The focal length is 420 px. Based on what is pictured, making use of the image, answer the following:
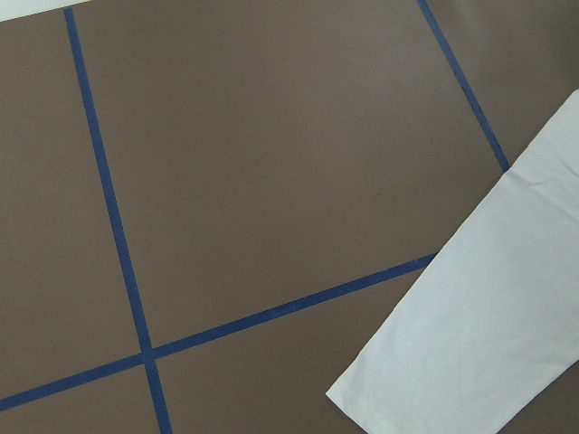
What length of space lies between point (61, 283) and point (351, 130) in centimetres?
32.7

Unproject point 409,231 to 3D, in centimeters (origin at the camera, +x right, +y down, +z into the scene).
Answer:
(12.1, 1.3, 42.6)

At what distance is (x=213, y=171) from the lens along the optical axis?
0.43 m

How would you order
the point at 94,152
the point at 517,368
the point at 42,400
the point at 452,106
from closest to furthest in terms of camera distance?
1. the point at 42,400
2. the point at 517,368
3. the point at 94,152
4. the point at 452,106

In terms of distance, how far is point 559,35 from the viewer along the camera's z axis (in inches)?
19.77

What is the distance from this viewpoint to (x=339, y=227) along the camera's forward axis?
1.390ft

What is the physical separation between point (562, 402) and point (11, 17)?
0.70 metres

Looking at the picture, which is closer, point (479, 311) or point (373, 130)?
point (479, 311)

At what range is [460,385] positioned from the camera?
387 millimetres

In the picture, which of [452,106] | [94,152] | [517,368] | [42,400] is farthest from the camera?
[452,106]

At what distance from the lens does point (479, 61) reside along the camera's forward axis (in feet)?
1.59

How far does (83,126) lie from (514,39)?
499 millimetres

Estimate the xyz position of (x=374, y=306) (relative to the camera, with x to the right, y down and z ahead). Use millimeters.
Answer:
(81, 83, 405)

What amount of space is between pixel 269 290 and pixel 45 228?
22.6 centimetres

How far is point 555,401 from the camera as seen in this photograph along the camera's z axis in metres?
0.39

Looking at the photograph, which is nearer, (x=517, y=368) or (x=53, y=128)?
(x=517, y=368)

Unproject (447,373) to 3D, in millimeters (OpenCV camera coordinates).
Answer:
(146, 143, 389)

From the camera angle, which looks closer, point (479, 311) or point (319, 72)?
point (479, 311)

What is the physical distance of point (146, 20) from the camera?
479 millimetres

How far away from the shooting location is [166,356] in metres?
0.38

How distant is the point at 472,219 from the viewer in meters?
0.43

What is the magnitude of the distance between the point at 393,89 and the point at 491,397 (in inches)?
12.89

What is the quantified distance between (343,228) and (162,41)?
29.2 cm
